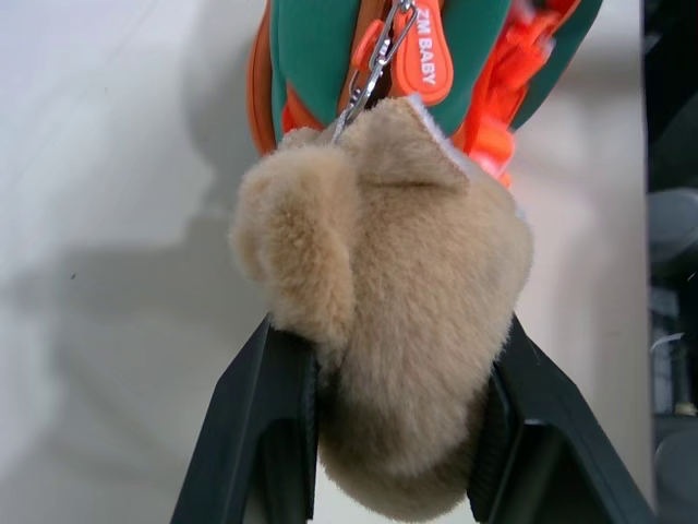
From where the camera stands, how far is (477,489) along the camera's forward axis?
68 mm

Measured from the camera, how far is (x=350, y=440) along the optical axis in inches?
2.69

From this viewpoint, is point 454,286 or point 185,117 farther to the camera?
point 185,117

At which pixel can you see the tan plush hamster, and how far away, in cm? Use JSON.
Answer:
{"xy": [382, 328], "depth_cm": 6.3}

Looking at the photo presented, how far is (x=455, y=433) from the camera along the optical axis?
0.211 ft

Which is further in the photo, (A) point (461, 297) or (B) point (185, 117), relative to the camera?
(B) point (185, 117)

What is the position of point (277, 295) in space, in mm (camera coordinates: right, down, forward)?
(-11, 5, 64)

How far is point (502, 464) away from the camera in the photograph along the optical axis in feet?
0.200

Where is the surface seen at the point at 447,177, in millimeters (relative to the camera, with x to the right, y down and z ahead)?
(15, -13, 66)

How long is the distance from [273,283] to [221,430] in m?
0.022

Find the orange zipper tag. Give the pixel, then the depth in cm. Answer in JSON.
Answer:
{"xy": [421, 56], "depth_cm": 10.2}

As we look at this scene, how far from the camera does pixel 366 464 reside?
2.70 inches

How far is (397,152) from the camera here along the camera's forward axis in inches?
2.58

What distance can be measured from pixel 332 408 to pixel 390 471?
13 mm

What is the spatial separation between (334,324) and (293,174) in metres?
0.023

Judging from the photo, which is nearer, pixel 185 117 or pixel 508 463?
pixel 508 463

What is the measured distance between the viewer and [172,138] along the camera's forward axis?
23.0cm

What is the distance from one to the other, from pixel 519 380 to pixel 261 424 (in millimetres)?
37

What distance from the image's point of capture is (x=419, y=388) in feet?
0.205
